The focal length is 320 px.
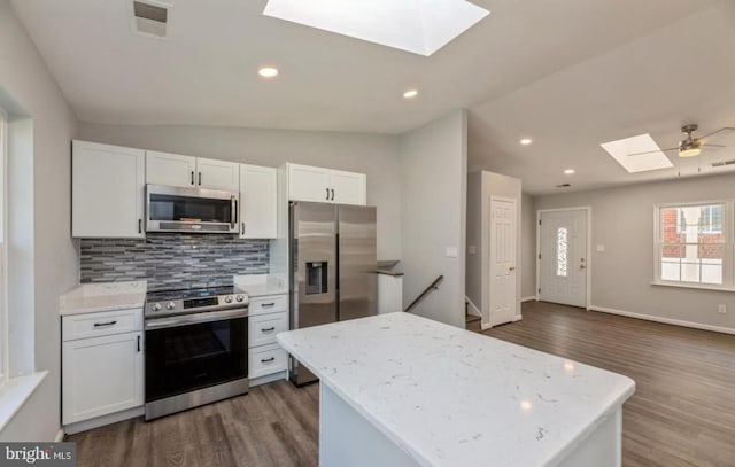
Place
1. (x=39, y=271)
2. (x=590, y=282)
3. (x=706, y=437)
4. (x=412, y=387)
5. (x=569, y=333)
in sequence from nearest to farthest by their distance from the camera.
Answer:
(x=412, y=387)
(x=39, y=271)
(x=706, y=437)
(x=569, y=333)
(x=590, y=282)

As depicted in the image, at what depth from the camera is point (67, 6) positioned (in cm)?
151

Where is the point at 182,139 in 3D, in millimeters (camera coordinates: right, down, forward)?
(-1857, -943, 3252)

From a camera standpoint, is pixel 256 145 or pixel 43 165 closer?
pixel 43 165

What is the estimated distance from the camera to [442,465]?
705 mm

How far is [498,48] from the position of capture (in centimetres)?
242

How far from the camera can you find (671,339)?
4633 mm

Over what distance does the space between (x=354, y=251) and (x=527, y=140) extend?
2952 mm

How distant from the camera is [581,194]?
6.58m

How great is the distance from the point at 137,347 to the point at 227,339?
0.64 m

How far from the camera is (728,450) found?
2.19 m

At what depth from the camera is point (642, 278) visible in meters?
5.80

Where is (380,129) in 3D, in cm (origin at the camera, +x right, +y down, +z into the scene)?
(17, -135, 421)

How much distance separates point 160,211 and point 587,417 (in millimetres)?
3087

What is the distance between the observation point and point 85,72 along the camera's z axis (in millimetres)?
2086

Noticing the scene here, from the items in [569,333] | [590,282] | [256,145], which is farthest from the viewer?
[590,282]

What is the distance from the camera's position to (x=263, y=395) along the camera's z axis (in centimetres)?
289

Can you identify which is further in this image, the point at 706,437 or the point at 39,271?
the point at 706,437

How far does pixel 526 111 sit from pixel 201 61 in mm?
3314

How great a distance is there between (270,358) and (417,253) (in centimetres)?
220

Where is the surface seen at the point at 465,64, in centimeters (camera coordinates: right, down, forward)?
(80, -137, 263)

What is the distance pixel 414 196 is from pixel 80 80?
340 centimetres

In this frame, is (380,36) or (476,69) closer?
(380,36)
